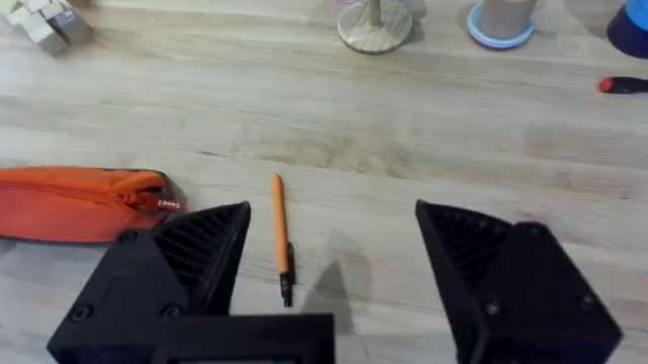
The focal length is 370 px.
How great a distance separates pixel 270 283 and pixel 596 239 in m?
0.327

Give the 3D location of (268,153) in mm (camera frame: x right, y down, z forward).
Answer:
(-71, -28, 442)

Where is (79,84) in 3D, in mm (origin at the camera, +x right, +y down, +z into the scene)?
(-350, -130, 520)

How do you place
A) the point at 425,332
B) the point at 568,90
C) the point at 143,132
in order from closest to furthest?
the point at 425,332 → the point at 568,90 → the point at 143,132

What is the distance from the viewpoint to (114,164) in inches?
18.04

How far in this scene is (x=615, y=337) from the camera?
3.80 inches

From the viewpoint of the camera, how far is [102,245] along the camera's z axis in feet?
1.361

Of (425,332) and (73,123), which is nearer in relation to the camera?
(425,332)

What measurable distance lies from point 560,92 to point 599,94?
0.043 m

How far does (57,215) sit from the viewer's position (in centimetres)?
37.8

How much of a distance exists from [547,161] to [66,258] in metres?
0.543

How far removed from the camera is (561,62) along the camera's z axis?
45.3 cm

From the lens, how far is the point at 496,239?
0.458 ft

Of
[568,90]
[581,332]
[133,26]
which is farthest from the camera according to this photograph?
[133,26]

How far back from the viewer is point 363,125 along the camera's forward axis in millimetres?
444

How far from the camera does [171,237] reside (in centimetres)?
14.9

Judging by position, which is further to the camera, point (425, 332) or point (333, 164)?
point (333, 164)

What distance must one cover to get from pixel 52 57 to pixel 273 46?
0.336 m

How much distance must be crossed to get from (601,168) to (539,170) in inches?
2.52

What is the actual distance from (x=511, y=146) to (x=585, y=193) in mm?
86

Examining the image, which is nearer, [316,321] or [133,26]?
[316,321]

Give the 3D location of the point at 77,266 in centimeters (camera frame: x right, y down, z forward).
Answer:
(-27.8, 10.0, 40.9)

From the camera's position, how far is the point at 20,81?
1.751 ft
